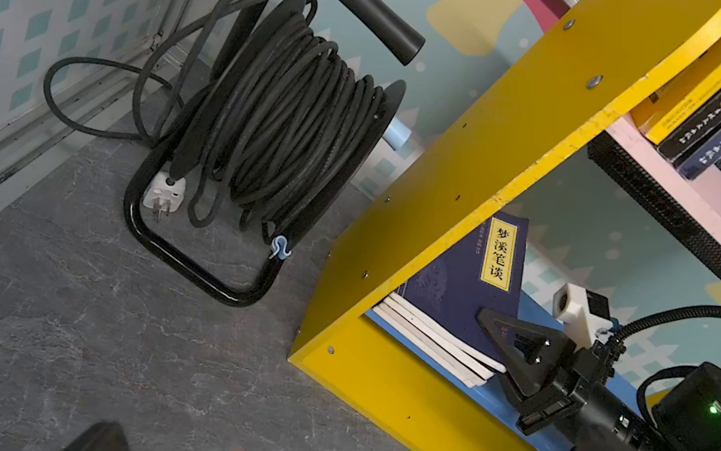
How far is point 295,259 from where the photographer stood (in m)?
0.613

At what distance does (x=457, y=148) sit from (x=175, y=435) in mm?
369

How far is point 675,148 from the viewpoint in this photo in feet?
0.956

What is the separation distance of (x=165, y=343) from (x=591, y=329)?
0.417 metres

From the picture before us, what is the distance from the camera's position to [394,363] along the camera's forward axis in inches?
24.22

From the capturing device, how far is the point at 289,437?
48.4cm

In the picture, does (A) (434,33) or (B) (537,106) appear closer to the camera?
(B) (537,106)

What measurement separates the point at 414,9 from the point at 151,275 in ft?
1.583

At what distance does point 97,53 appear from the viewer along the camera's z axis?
596 mm

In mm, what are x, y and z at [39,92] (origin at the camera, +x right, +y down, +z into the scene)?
(-385, -150, 525)

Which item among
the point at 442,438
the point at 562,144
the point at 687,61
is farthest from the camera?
the point at 442,438

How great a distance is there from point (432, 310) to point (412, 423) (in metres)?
0.215

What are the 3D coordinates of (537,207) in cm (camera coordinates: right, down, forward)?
(30.2, -3.2, 79.5)

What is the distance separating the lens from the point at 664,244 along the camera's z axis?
31.21 inches

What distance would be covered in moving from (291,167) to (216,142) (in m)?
0.071

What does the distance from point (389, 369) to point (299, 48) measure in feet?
1.274

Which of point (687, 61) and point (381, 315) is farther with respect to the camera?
point (381, 315)

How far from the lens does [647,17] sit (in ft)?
1.010

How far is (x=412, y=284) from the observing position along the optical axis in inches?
17.32

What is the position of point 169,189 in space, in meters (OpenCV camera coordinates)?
(-0.209, -0.039, 0.491)

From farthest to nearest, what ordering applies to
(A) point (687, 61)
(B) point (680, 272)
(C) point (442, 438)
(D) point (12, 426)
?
(B) point (680, 272) > (C) point (442, 438) > (D) point (12, 426) > (A) point (687, 61)

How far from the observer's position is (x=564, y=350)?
43.5 centimetres

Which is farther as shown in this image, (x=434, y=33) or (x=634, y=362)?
(x=634, y=362)
